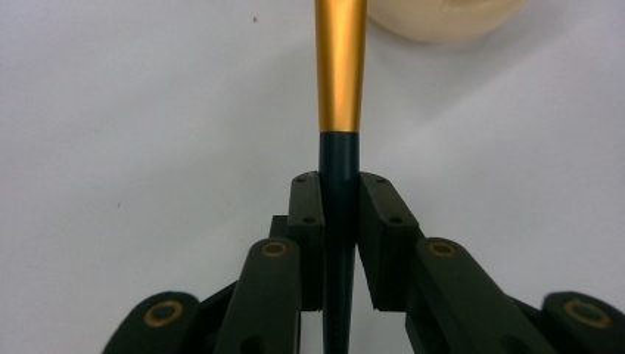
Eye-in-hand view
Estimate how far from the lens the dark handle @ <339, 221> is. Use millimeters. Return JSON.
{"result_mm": 92}
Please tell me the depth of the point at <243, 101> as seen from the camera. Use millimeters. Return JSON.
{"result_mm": 156}
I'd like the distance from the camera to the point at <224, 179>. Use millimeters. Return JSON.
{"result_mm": 151}
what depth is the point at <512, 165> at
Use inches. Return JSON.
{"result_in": 6.5}
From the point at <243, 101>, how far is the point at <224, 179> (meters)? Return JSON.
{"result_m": 0.039}
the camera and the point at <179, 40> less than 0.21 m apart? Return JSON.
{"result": true}
